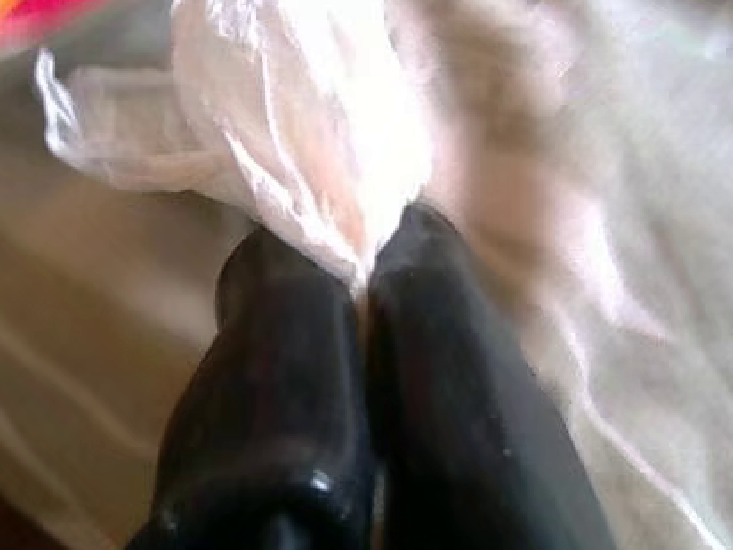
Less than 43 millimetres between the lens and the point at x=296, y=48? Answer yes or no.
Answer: no
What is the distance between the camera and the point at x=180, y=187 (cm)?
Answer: 8.8 centimetres
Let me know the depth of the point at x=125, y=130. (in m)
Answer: 0.094 metres
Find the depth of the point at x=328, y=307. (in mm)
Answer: 65 millimetres
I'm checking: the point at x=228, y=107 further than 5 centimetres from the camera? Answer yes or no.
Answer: yes
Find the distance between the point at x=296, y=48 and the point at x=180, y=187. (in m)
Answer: 0.022 metres
